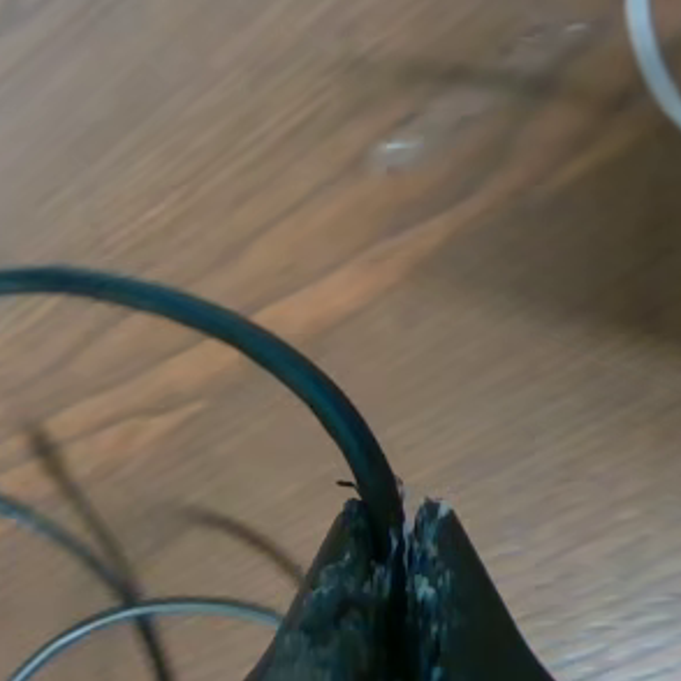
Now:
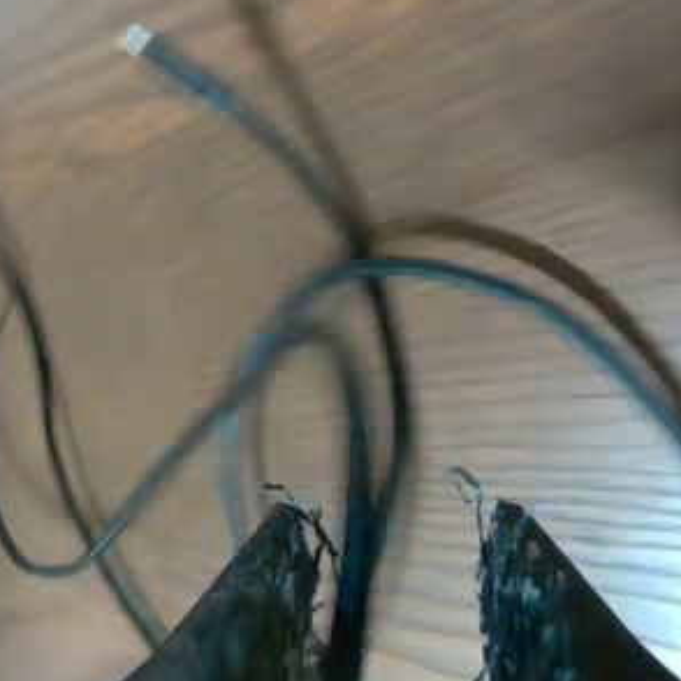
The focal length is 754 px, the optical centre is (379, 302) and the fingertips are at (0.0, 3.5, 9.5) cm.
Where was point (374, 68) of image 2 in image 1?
[130, 480]
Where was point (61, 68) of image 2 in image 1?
out of view
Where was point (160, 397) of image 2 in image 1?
out of view
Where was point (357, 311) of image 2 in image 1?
[132, 651]
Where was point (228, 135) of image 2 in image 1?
[31, 541]
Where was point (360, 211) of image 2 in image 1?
[134, 582]
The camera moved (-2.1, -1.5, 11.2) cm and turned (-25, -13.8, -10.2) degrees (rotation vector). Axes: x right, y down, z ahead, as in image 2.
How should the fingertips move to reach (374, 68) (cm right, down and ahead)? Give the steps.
Match in image 1: (130, 480)
Lens distortion: small
With the camera's turn undone = (130, 480) rotated by (25, 13.8, 10.2) degrees = (324, 116)
Disparity in x = 324 - 374 = -50 px
Pixels from centre = 324 - 379 = -55 px
Depth = (focal length * move right - pixels from centre * move ahead) / disparity = (754 * (-2.1) - (-55) * 11.2) / (-50) = (-1583.4 - (-616)) / (-50) = -967.4 / (-50) = 19.3 cm
Right of the camera = (x - centre x) * depth / focal length = (374 - 379) * 19.3 / 754 = -0.1 cm
Down from the camera = (y - centre y) * depth / focal length = (68 - 302) * 19.3 / 754 = -6.0 cm
Offset = (right, down, depth) - fingertips = (-0.1, -6.0, 19.3) - (0.0, 3.5, 9.5) = (-0.1, -9.5, 9.8) cm
Between the fingers? no
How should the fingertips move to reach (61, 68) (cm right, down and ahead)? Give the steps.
Match in image 1: out of view, so can't triangulate
Depth ~ 29.0 cm
Right of the camera ~ -12.4 cm
Down from the camera ~ -9.1 cm
Offset = (right, down, depth) - fingertips = (-12.4, -9.1, 29.0) - (0.0, 3.5, 9.5) = (-12.4, -12.6, 19.5) cm
Between the fingers? no
